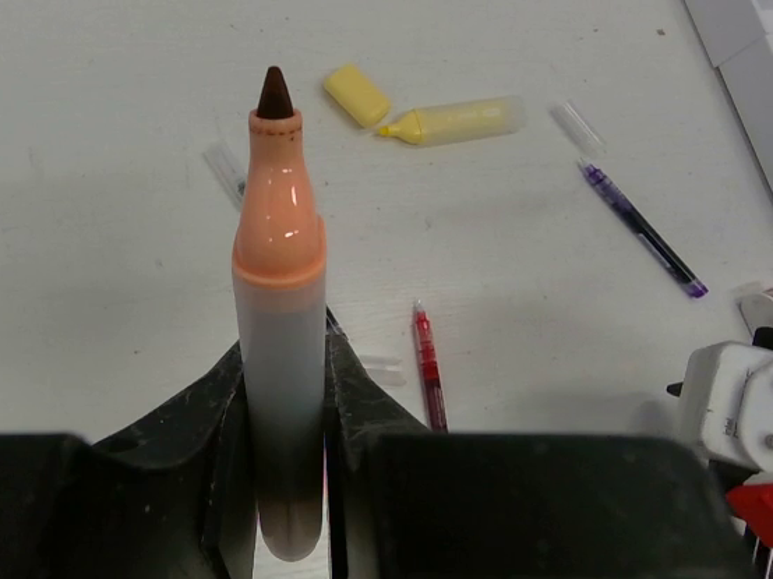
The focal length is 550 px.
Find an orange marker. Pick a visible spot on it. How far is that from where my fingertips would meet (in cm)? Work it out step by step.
Where the fingertips would meet: at (296, 345), depth ≈ 14.9 cm
Orange marker: at (281, 240), depth ≈ 8.0 cm
Forward = object depth - fingertip depth = 8.0 - 14.9 = -6.9 cm
Right of the fingertips ≈ 0.0 cm
Down from the fingertips ≈ -2.3 cm
Straight-line distance = sqrt(forward^2 + right^2 + down^2) = sqrt((-6.9)^2 + 0.0^2 + (-2.3)^2) = 7.3 cm
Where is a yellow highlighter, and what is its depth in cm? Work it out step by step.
Pixel: (461, 122)
Edge pixels: (449, 105), (454, 141)
Apparent span = sqrt((454 - 449)^2 + (141 - 105)^2) = 36 px
True span ≈ 2.4 cm
Depth = focal length * true span / apparent span = 550 * 2.4 / 36 = 36.7 cm
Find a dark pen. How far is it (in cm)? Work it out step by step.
Pixel: (595, 175)
Edge pixels: (583, 162), (701, 296)
Apparent span = sqrt((701 - 583)^2 + (296 - 162)^2) = 179 px
True span ≈ 11.9 cm
Depth = focal length * true span / apparent span = 550 * 11.9 / 179 = 36.6 cm
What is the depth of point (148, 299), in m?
0.312
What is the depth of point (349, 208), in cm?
34.3
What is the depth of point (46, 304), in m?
0.303
